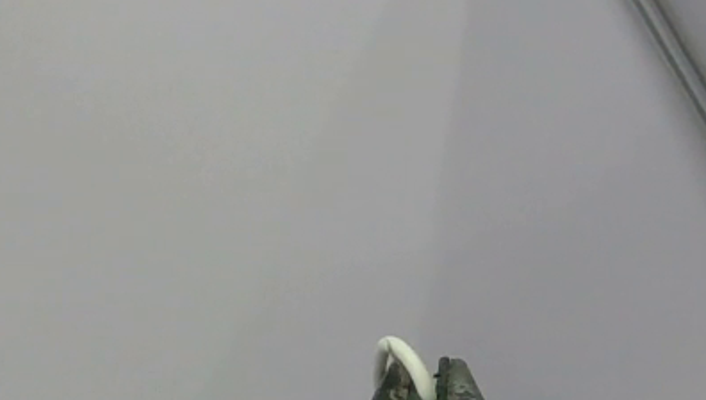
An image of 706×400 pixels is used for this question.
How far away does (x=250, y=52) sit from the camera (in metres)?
0.79

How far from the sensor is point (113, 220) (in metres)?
0.72

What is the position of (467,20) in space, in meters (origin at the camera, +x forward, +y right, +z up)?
(0.893, 0.133, 0.203)

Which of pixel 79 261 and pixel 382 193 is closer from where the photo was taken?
pixel 79 261

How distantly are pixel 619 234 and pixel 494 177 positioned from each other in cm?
18.4

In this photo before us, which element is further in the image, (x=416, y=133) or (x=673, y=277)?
(x=673, y=277)

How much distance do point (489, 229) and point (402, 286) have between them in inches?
4.95

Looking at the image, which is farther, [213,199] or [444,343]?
[444,343]

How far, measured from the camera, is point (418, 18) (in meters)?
0.87

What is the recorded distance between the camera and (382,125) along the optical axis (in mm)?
830

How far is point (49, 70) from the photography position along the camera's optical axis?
0.73m

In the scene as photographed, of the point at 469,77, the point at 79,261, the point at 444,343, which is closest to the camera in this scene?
the point at 79,261

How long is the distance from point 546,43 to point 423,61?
0.558 ft

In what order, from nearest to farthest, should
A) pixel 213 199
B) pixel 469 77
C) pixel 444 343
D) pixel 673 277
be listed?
pixel 213 199
pixel 444 343
pixel 469 77
pixel 673 277

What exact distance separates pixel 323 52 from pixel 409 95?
0.333 feet

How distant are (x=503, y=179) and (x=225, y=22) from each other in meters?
0.34

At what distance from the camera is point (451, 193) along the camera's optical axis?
845mm

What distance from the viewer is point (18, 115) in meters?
0.71

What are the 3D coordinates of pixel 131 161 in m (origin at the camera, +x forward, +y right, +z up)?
(0.735, -0.201, 0.033)

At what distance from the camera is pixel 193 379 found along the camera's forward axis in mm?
717

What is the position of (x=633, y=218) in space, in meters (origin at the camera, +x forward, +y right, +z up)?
(0.927, 0.348, -0.022)

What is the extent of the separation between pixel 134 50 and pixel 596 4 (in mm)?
558

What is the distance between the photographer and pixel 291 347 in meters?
0.75
